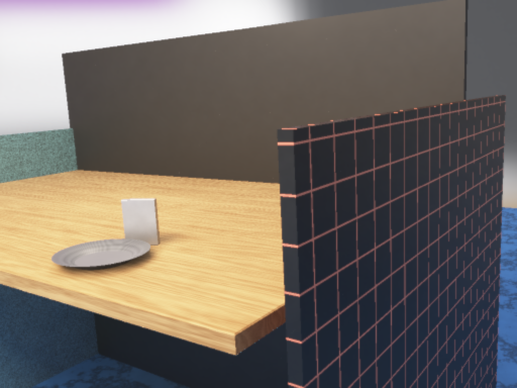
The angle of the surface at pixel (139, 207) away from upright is 0°.
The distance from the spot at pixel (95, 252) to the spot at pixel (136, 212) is 11 centimeters.
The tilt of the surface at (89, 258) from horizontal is 2°.
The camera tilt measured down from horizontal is 11°.
